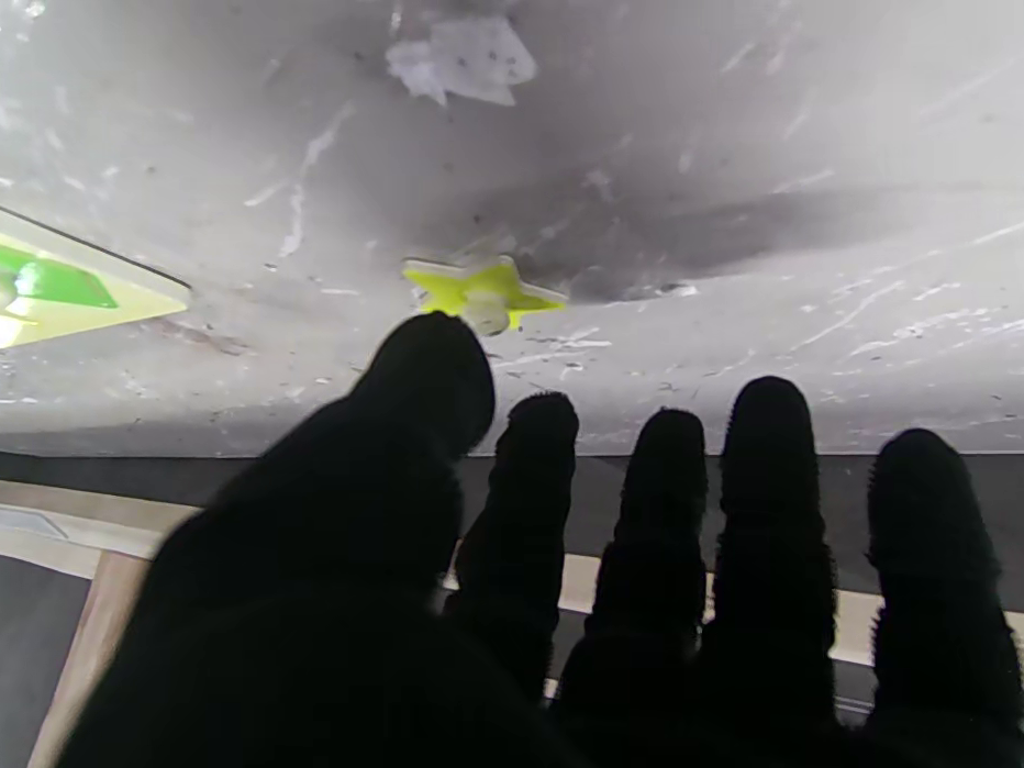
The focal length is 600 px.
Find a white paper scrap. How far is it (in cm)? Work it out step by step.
Pixel: (465, 59)
Edge pixels: (386, 60), (534, 60)
Span in the image = 534 - 386 = 148 px
Real span ~ 2.3 cm
Depth = focal length * real span / span in the image = 600 * 2.3 / 148 = 9.3 cm
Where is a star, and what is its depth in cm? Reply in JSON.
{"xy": [482, 297], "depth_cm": 17.1}
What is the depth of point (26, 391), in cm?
38.1
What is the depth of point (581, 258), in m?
0.147
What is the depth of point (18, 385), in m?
0.367
